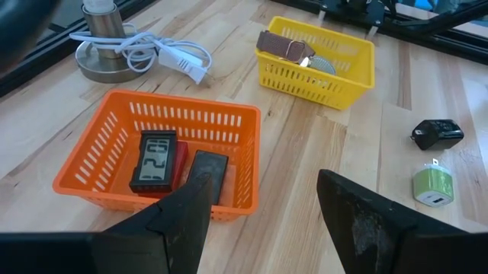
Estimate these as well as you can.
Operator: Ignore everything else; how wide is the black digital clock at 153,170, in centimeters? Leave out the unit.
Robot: 3.2
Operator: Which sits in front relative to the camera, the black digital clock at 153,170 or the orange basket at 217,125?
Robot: black digital clock
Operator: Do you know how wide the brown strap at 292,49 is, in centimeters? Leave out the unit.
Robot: 2.3
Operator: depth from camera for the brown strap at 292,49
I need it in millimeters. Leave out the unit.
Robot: 306
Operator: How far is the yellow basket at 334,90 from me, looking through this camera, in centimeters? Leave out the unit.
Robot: 31.8
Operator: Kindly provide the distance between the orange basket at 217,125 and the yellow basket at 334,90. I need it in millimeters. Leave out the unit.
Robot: 161
